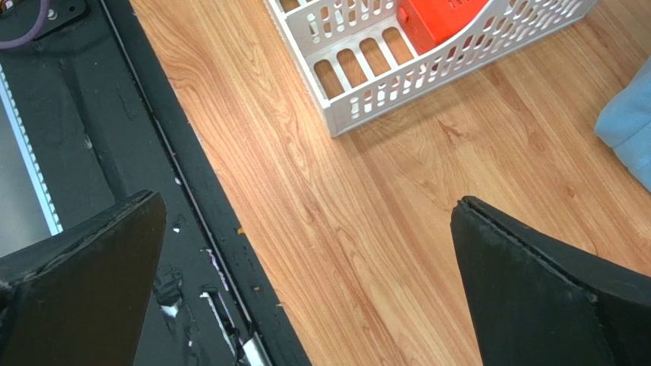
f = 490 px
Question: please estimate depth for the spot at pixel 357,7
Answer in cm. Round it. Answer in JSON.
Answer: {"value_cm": 41}

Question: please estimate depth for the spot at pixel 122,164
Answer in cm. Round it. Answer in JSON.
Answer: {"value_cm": 45}

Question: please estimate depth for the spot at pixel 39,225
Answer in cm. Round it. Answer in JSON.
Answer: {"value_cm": 45}

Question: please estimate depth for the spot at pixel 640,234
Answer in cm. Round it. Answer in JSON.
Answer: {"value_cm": 41}

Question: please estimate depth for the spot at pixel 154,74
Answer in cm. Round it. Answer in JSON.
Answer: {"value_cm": 48}

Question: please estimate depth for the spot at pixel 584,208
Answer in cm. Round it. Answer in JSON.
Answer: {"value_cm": 42}

